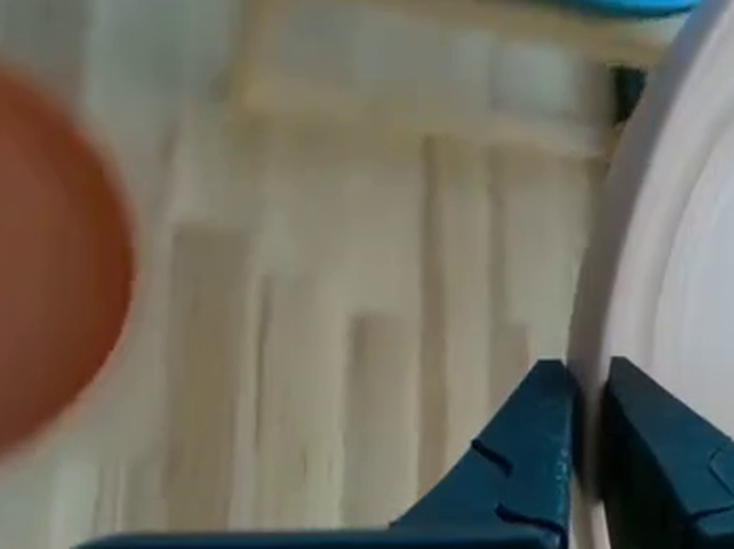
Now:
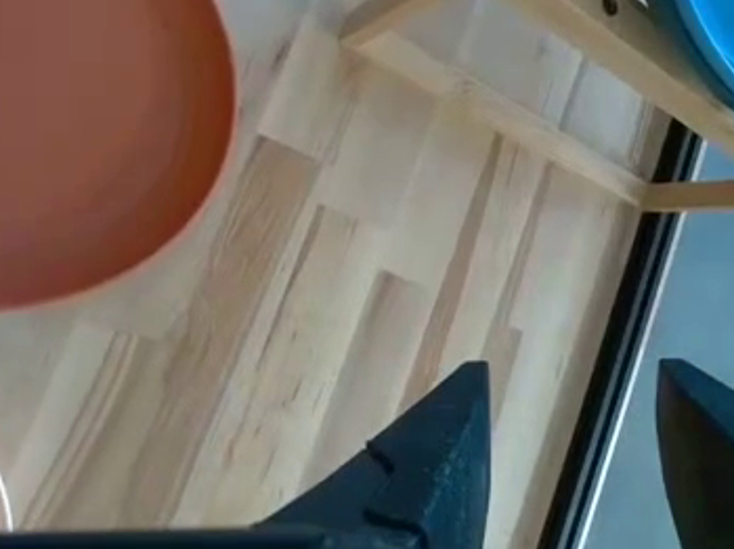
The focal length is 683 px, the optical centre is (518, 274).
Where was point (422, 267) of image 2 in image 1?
[393, 299]
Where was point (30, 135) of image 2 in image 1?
out of view
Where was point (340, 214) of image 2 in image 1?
[288, 278]
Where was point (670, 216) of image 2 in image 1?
hidden
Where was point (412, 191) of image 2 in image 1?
[355, 227]
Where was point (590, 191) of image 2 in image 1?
[548, 160]
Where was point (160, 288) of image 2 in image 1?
[129, 408]
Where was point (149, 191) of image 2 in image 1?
[78, 320]
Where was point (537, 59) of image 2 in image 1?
[443, 48]
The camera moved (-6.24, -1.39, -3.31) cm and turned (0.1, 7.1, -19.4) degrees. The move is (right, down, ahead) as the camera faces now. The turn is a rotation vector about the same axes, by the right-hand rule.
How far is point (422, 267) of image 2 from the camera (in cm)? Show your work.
Match in image 1: (393, 299)
Lens distortion: small
Corrected for the turn = (393, 299) rotated by (-0.1, -7.1, 19.4) degrees = (303, 242)
Shift in x = 303 - 422 = -119 px
Pixels from centre = 303 - 518 = -215 px
Depth = (focal length × move right - pixels from centre × move ahead) / shift = (683 × (-6.24) - (-215) × (-3.31)) / (-119) = (-4261.92 - 711.65) / (-119) = -4973.57 / (-119) = 41.8 cm
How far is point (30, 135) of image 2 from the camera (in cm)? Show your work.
Match in image 1: out of view, so can't triangulate
Depth ≈ 30.1 cm
